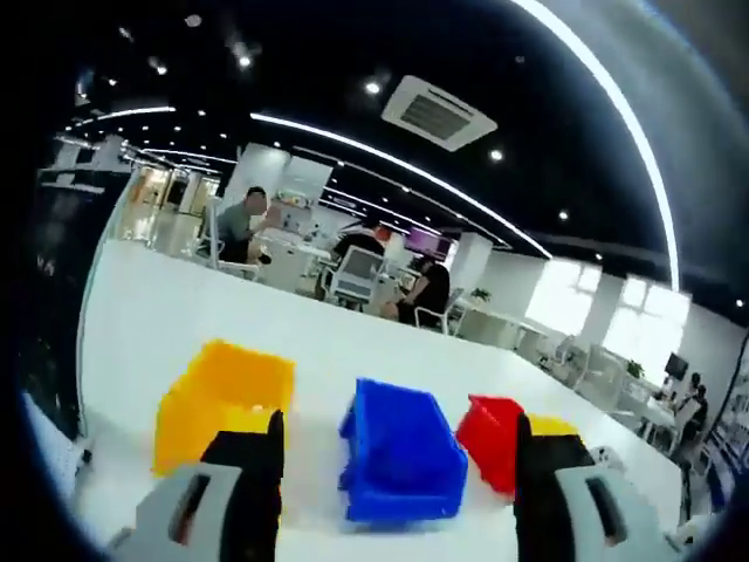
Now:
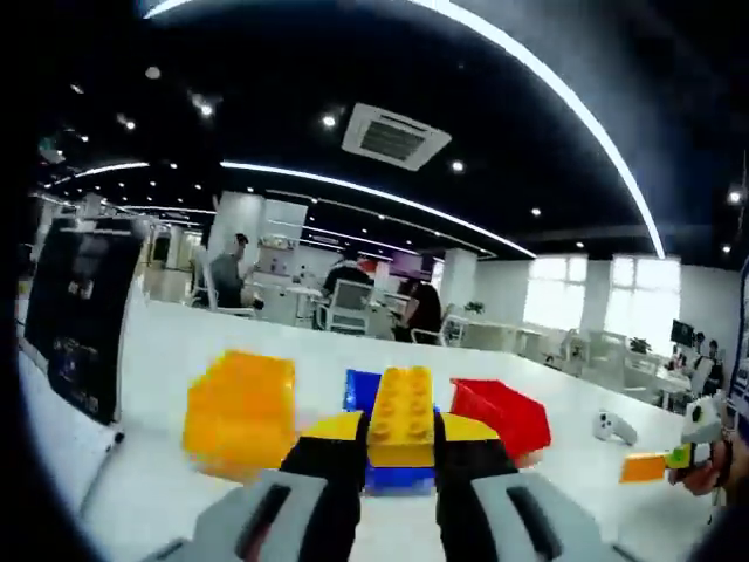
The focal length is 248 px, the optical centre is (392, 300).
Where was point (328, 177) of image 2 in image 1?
[360, 143]
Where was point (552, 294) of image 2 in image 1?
[560, 297]
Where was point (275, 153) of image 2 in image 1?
[306, 109]
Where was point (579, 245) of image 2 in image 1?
[598, 257]
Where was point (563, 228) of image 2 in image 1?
[586, 238]
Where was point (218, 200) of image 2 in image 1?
[242, 151]
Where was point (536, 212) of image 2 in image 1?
[564, 216]
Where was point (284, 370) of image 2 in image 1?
[282, 376]
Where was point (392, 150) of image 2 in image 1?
[433, 127]
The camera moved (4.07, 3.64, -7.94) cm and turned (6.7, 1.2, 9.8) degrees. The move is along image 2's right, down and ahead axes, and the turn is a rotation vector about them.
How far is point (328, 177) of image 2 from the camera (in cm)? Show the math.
Same point in image 1: (360, 143)
Lens distortion: too large to triangulate
Estimated depth ≈ 334.5 cm
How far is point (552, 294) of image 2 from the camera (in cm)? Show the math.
Same point in image 1: (560, 297)
Lens distortion: too large to triangulate
Estimated depth ≈ 452.5 cm
